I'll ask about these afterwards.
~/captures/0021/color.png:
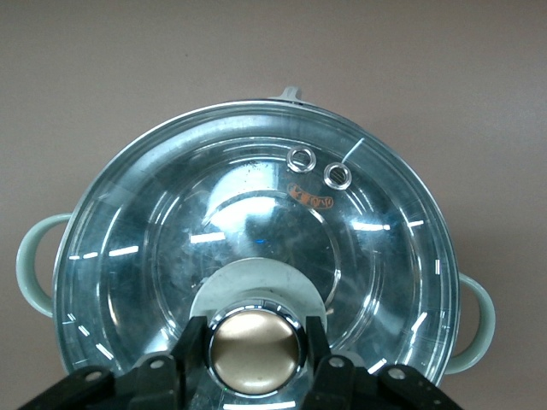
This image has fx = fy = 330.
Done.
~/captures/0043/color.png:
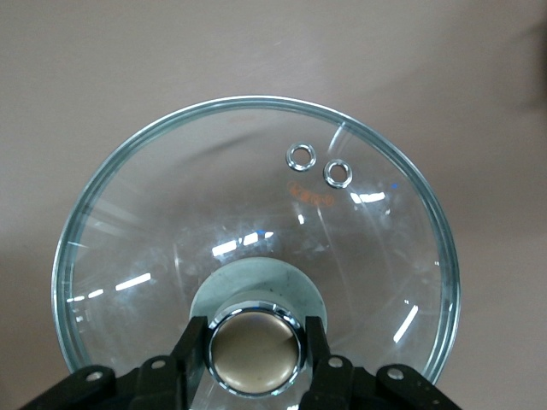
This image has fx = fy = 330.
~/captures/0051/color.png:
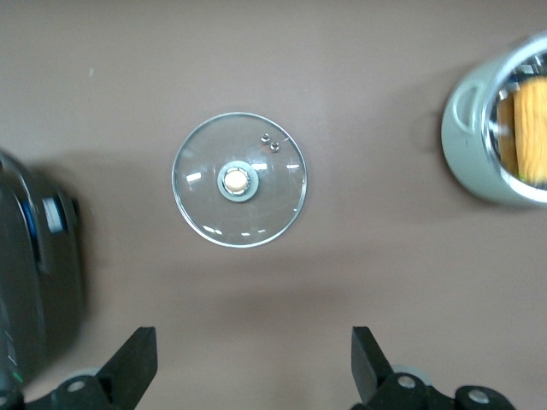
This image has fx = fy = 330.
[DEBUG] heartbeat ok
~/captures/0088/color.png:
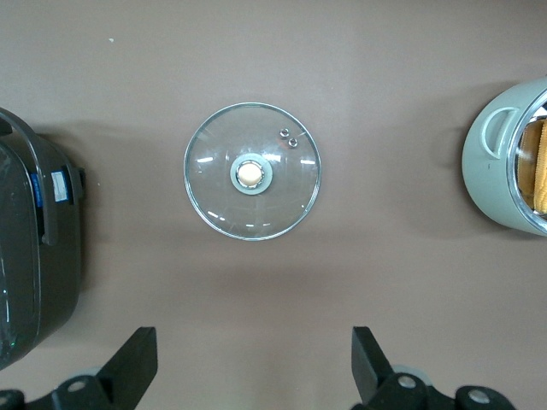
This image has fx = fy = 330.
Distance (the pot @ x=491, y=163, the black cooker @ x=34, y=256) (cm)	66.6
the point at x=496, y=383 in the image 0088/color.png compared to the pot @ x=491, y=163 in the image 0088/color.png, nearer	pot @ x=491, y=163 in the image 0088/color.png
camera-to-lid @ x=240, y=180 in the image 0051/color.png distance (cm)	54.3
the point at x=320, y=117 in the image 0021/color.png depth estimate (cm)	19.6
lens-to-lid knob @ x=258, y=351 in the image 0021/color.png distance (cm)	13.9
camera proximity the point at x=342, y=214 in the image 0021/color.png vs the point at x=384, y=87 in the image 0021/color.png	point at x=342, y=214 in the image 0021/color.png
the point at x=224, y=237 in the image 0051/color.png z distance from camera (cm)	60.6
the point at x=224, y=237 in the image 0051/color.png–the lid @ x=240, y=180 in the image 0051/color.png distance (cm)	12.4
